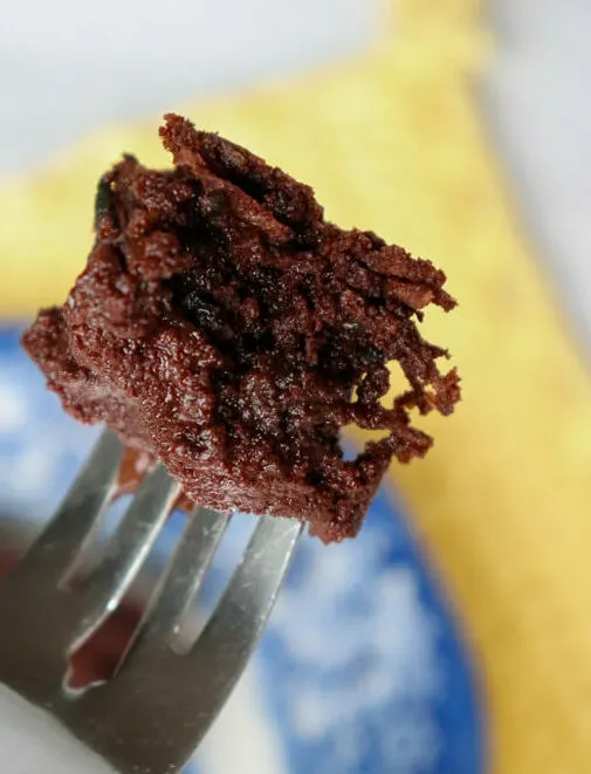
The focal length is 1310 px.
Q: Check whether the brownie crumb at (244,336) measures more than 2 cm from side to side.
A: yes
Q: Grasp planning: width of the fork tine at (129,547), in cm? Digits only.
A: 0.4
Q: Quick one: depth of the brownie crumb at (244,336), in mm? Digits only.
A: 111
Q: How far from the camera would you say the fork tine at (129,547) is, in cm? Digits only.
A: 13.0
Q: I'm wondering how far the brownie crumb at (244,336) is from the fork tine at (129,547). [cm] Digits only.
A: 3.1
